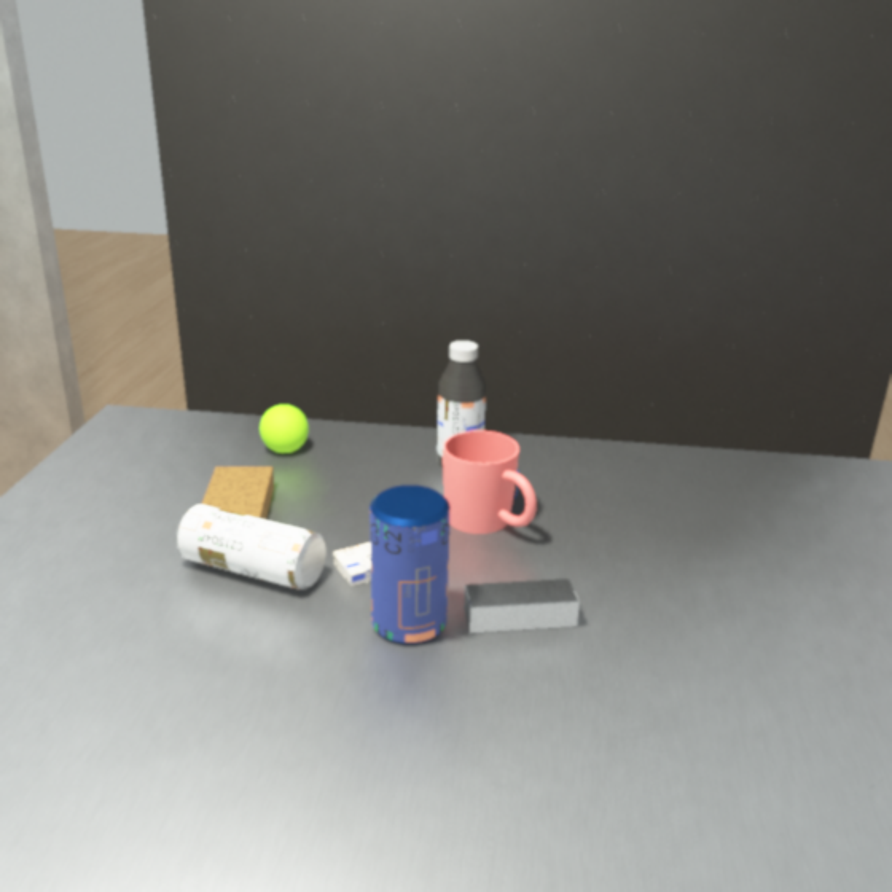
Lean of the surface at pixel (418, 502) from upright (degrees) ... 90°
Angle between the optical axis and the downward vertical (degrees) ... 64°
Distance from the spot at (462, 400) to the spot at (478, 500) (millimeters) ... 149mm
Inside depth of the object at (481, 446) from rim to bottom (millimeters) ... 80mm
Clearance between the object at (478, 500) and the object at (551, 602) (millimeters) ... 93mm
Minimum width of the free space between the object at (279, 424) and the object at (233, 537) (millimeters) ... 184mm
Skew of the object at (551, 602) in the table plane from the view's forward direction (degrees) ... 82°
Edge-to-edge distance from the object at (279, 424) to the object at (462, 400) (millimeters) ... 156mm
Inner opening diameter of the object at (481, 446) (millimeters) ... 73mm
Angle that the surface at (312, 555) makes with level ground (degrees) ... 88°
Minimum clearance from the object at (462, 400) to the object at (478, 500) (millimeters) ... 65mm
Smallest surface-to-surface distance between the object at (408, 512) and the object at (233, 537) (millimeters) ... 70mm
